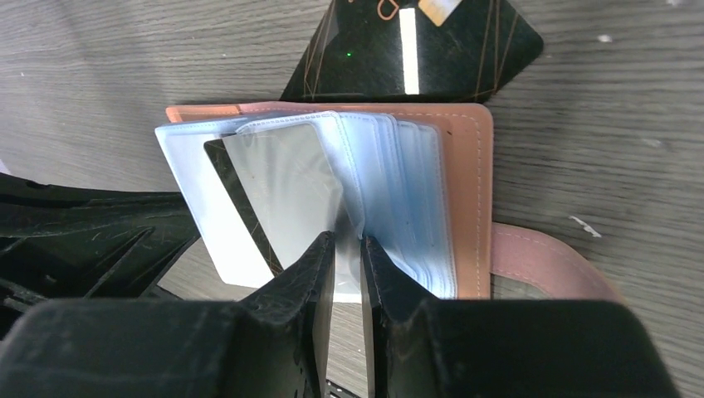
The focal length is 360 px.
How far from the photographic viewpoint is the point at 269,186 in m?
0.16

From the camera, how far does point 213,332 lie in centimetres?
3.3

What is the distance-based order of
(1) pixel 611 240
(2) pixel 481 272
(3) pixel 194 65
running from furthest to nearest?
(3) pixel 194 65, (2) pixel 481 272, (1) pixel 611 240

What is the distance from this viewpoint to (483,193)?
0.11m

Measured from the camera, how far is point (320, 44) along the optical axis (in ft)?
0.39

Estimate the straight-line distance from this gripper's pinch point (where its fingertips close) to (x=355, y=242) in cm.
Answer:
0.4

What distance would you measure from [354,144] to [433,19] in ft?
0.15

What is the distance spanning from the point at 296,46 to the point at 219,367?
0.379 ft

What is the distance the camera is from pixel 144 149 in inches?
9.01

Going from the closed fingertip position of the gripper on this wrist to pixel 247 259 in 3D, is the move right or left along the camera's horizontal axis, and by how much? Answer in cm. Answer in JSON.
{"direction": "left", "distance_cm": 5.5}

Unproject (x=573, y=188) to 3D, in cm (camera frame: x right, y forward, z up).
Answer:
(6.1, 9.9, 0.3)

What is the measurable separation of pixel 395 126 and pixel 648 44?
2.46 inches

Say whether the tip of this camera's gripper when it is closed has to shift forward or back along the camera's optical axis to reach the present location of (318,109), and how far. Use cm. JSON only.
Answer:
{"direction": "back", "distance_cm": 2.0}

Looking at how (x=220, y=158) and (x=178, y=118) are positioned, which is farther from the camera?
(x=178, y=118)

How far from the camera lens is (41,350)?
32mm

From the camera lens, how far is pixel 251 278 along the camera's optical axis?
0.20 metres

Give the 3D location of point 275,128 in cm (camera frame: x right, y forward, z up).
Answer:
(-3.0, 13.7, 2.8)

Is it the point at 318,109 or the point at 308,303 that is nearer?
the point at 308,303

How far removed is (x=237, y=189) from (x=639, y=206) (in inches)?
5.87

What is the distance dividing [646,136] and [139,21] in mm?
198

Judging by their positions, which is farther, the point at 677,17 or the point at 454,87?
the point at 454,87

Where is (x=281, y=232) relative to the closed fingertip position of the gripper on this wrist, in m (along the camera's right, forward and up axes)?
(-0.032, 0.022, 0.001)

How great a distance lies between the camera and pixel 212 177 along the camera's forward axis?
171 millimetres

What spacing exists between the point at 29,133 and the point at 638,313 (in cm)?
47.9

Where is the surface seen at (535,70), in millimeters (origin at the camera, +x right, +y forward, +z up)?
(46, 89, 33)

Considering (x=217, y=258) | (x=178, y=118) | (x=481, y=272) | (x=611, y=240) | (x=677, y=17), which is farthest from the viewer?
(x=217, y=258)

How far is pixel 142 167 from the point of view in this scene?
0.25 metres
